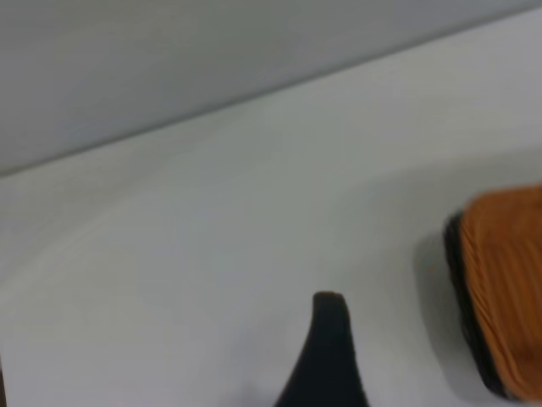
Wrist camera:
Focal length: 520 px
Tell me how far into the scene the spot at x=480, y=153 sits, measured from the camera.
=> approximately 679 mm
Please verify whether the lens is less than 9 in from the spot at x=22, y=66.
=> no
